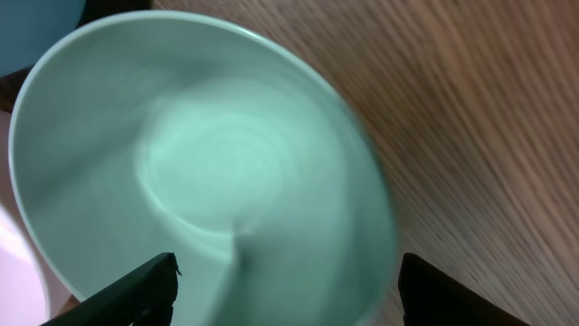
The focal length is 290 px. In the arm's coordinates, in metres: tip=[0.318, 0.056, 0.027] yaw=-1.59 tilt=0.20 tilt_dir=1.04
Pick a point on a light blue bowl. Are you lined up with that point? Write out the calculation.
Light blue bowl: at (192, 154)
Spot straight below the gripper: (303, 210)
Offset right in the picture ≈ -0.050 m
Offset up in the picture ≈ 0.022 m
Picture right, in the arm's axes = (cos(yaw), sin(yaw)) = (cos(-1.59), sin(-1.59)) = (-0.019, -1.000)
Picture up, in the arm's axes = (-sin(yaw), cos(yaw)) = (1.000, -0.019)
Move = offset right × picture right + offset up × picture up = -0.050 × (-0.019, -1.000) + 0.022 × (1.000, -0.019) = (0.023, 0.050) m
Target = tip + move = (0.318, 0.056) + (0.023, 0.050) = (0.341, 0.106) m
Length of the move = √(0.023² + 0.050²) = 0.055 m
Lined up (within 0.02 m)? 0.055 ≥ 0.02, so no
